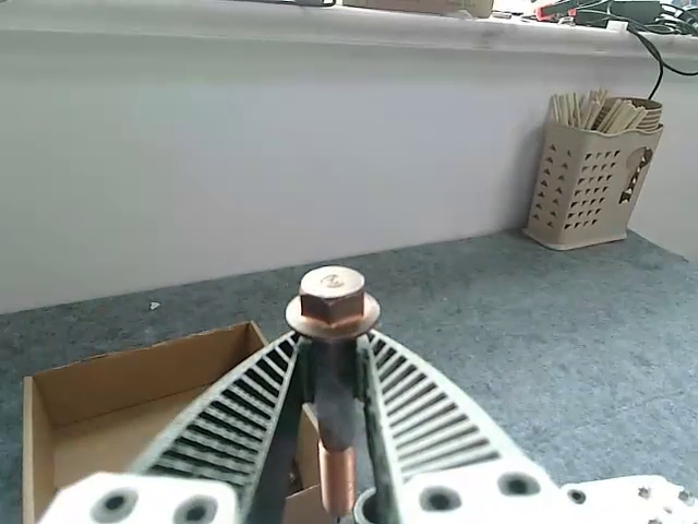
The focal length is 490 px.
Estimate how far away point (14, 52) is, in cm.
36.6
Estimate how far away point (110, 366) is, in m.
0.34
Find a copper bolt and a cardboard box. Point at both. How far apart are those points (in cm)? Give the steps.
Copper bolt: pixel (338, 464), depth ~ 14.2 cm
Cardboard box: pixel (95, 409), depth ~ 34.6 cm
Offset across the image ~ 18.0 cm
Depth offset = 34.6 - 14.2 = 20.4 cm
Straight-line distance = sqrt(offset across the image**2 + depth offset**2) = sqrt(18.0**2 + 20.4**2) = 27.2 cm
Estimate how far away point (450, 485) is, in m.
0.07
